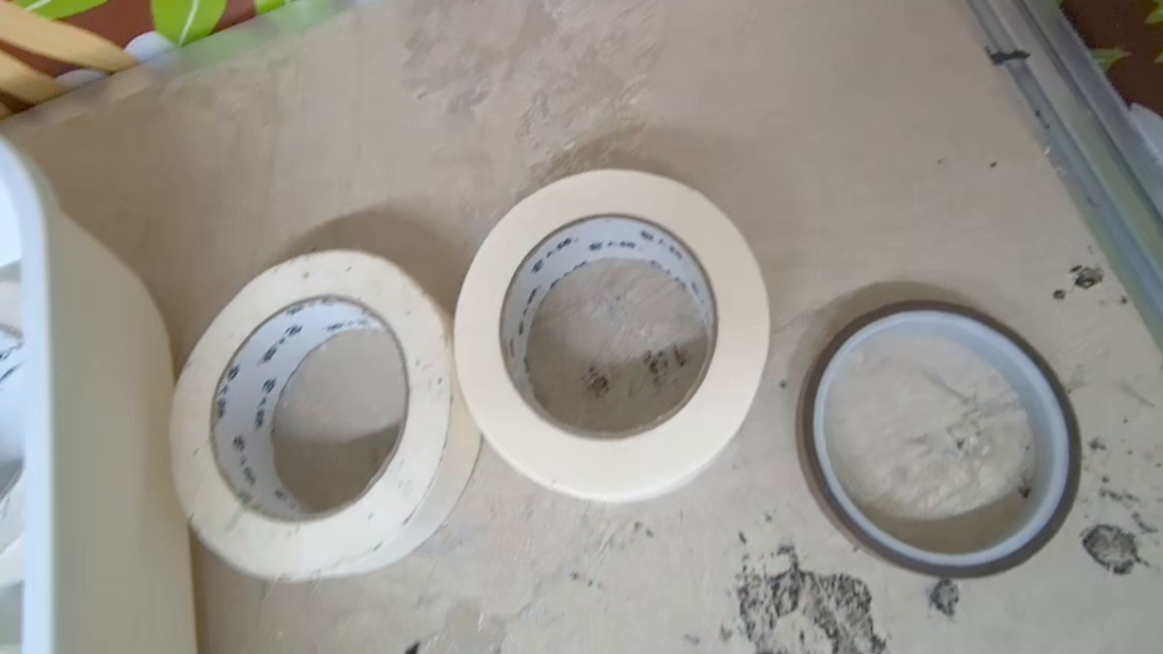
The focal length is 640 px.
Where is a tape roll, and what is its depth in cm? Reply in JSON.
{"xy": [594, 216], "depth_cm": 24.7}
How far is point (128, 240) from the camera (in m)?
0.320
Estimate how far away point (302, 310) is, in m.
0.257
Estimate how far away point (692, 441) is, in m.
0.218
